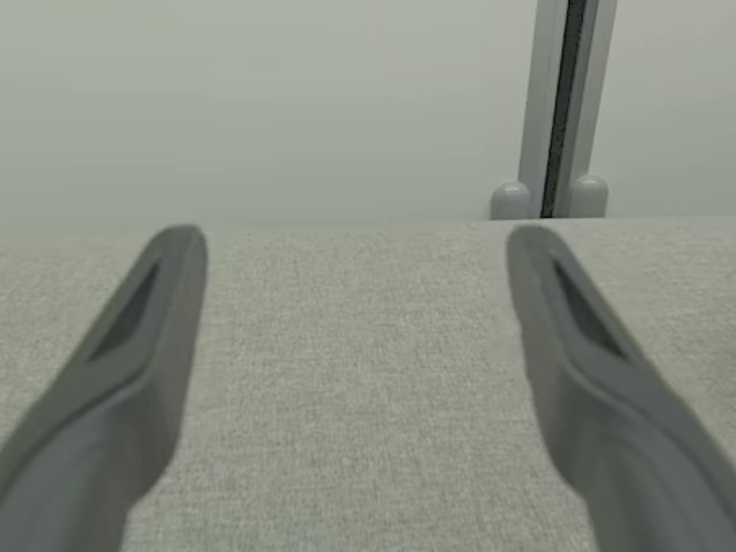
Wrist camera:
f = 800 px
Would the spot at column 363, row 144 be farther from the viewpoint than the spot at column 458, row 297? Yes or no?
Yes
Would the spot at column 673, row 155 be farther from the viewpoint than the spot at column 414, row 271? Yes or no?
Yes
Would the spot at column 707, row 321 be farther from the viewpoint than the spot at column 222, row 148? Yes or no?
No
Checking: how far is the spot at column 691, row 482 from my camera right now? [meters] Round it. Reply in plain English.
Roughly 0.07 m.
how far is it the spot at column 691, row 482 to the spot at column 673, row 155
[meters] Round it. Reply in plain English.
Roughly 0.85 m.
Kindly provide the distance between the spot at column 414, row 271 and the spot at column 458, row 297. [meters] Round it. Reply in plain English.
They're about 0.04 m apart.
How far off is the spot at column 707, row 321 from the spot at column 363, row 144? [meters] Round it. Reply in plain English.
Estimated: 0.49 m.
